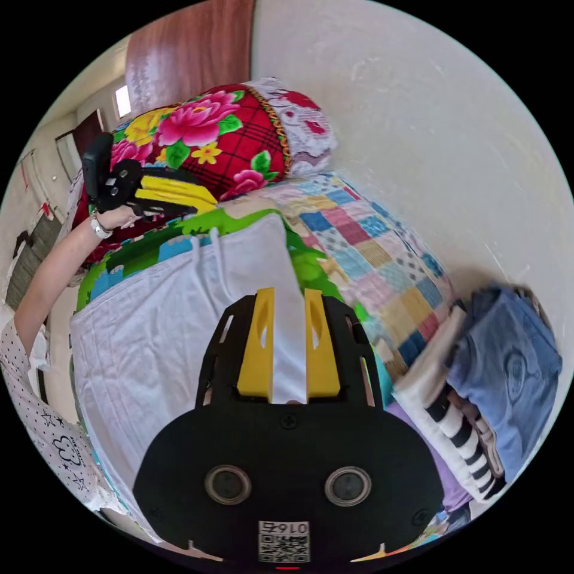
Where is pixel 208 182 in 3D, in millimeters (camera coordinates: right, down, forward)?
(-167, -227, 281)

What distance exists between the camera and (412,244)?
314 mm

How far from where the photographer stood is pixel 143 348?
184 mm

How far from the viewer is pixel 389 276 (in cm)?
27.9

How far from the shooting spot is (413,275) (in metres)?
0.282

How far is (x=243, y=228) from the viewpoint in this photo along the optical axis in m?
0.300

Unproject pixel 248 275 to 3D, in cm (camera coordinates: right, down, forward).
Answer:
(-6.1, -2.4, 24.5)

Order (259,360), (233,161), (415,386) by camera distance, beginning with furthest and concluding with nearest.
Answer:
(233,161)
(415,386)
(259,360)

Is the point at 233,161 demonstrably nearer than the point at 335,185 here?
Yes

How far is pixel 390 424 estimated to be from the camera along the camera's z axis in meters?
0.040

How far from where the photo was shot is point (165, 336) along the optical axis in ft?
0.647

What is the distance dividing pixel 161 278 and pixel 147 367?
14.6 centimetres

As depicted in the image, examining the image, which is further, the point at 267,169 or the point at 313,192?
the point at 313,192

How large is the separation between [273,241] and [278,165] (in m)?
0.207

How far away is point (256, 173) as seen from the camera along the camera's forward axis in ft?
1.028

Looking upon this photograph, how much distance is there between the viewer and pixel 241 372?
0.211 ft

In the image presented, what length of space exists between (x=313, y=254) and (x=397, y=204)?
0.257 metres

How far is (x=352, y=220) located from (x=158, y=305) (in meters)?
0.418

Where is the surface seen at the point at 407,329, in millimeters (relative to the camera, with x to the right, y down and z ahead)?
(193, 60, 231)

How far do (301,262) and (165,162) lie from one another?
1.217 ft

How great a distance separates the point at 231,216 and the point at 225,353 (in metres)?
0.322

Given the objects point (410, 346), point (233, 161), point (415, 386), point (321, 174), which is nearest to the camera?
point (415, 386)

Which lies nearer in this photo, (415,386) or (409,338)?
(415,386)
